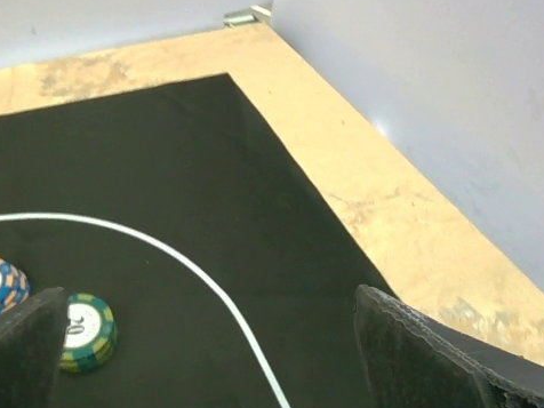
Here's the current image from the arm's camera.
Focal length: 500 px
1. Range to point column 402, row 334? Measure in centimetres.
The depth is 11.4 cm.
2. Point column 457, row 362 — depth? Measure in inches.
I'd say 3.6 in.
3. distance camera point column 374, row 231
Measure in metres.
Maybe 0.350 m.
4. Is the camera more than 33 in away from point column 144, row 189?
nope
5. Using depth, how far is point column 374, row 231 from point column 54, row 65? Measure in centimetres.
~33.4 cm
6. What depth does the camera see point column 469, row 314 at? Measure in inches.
Its depth is about 12.2 in.
